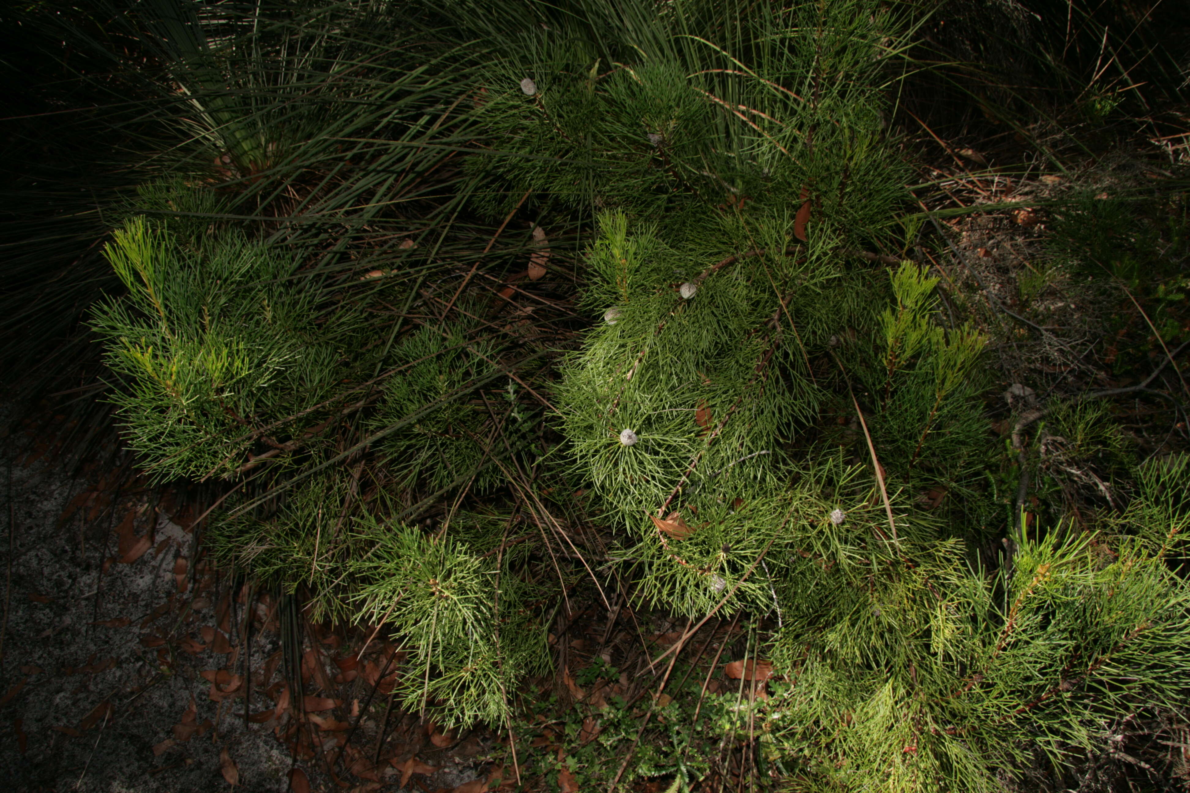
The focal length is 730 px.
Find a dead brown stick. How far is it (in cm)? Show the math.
Pixel: (875, 464)
Edges: (850, 386), (895, 541)
Apparent size = √((895 − 850)² + (541 − 386)²) = 161 px
Real size ≈ 22.0 cm
Depth = focal length × real size ÷ apparent size = 730 × 22.0 ÷ 161 = 99.8 cm
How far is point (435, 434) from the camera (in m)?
1.229
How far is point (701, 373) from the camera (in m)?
1.120
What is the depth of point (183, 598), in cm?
134.7
